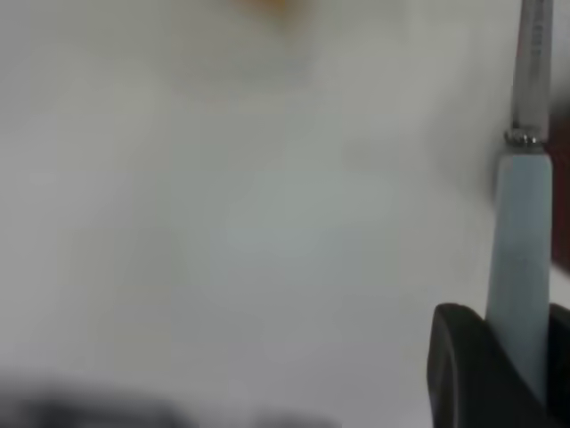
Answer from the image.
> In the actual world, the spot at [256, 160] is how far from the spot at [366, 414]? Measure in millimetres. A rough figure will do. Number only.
243
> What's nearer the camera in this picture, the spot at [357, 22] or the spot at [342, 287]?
spot at [357, 22]
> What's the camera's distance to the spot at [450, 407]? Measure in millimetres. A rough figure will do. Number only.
116
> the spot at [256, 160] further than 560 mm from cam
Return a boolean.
false
